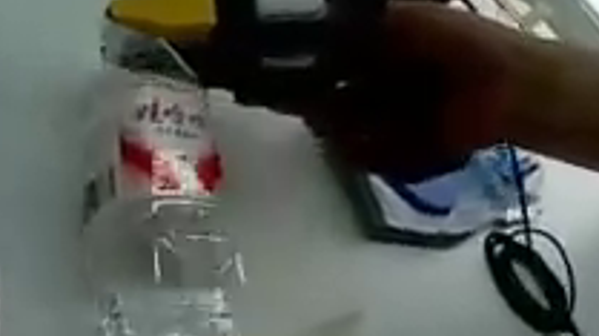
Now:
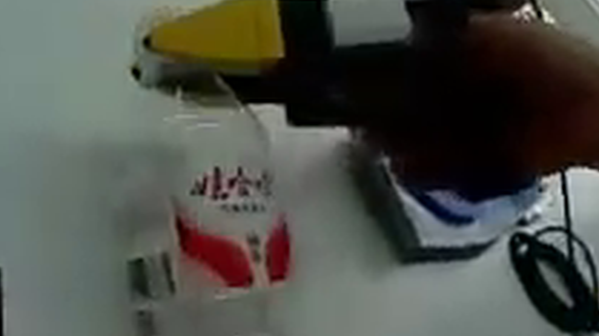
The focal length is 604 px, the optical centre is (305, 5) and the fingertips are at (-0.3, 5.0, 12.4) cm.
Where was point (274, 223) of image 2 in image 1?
[206, 150]
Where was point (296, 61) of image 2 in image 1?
[227, 29]
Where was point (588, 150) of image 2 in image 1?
[505, 125]
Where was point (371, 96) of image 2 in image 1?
[295, 64]
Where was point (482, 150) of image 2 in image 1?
[412, 127]
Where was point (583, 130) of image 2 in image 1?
[495, 104]
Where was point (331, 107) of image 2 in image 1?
[263, 74]
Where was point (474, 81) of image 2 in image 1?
[397, 62]
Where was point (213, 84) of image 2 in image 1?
[172, 61]
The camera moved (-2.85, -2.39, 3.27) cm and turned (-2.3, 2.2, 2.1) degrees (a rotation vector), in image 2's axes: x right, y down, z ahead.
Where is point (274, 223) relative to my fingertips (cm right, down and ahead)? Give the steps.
Same point in image 1: (206, 150)
Lens distortion: small
Without the rotation = (206, 150) rotated by (2.3, -2.2, -2.1) degrees = (188, 129)
Shift in y = 129 - 223 = -94 px
Pixels from centre = 129 - 5 = 124 px
Depth = (focal length * move down - pixels from centre * move ahead) / shift = (604 * (-2.39) - 124 * 3.27) / (-94) = (-1443.56 - 405.48) / (-94) = -1849.04 / (-94) = 19.7 cm
Right of the camera: about -1.1 cm
Down from the camera: about 7.4 cm
From the fingertips = (right, down, depth) - fingertips = (-1.1, 7.4, 19.7) - (-0.3, 5.0, 12.4) = (-0.8, 2.4, 7.3) cm
Is that point where the fingertips would close? no
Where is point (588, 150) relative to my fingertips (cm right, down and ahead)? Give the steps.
Same point in image 1: (505, 125)
Lens distortion: too large to triangulate
Depth by eye: about 25.5 cm
Right of the camera: about 13.3 cm
Down from the camera: about 6.8 cm
From the fingertips = (right, down, depth) - fingertips = (13.3, 6.8, 25.5) - (-0.3, 5.0, 12.4) = (13.6, 1.8, 13.1) cm
Is that point where the fingertips would close? no
